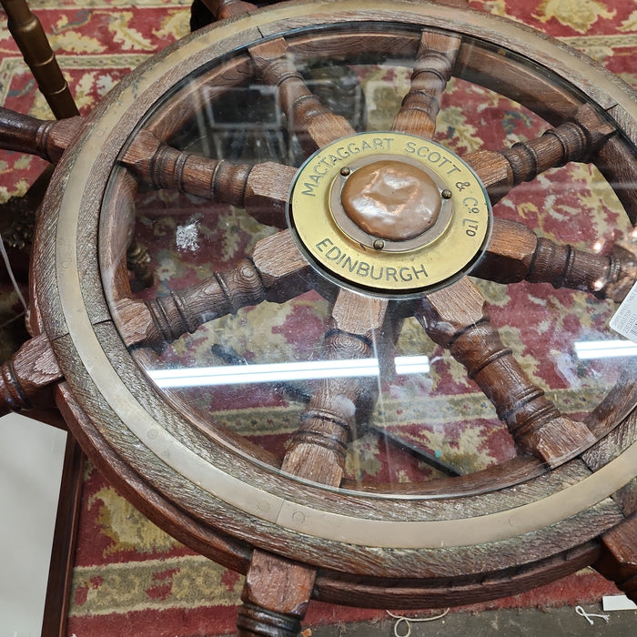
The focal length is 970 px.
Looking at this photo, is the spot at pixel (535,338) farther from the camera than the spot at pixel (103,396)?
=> yes
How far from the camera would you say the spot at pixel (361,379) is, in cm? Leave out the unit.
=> 109.5
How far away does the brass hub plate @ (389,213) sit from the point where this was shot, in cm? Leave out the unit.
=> 111.3
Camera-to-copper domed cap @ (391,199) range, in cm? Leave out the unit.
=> 111.7
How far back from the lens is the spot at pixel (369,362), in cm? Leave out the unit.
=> 110.5
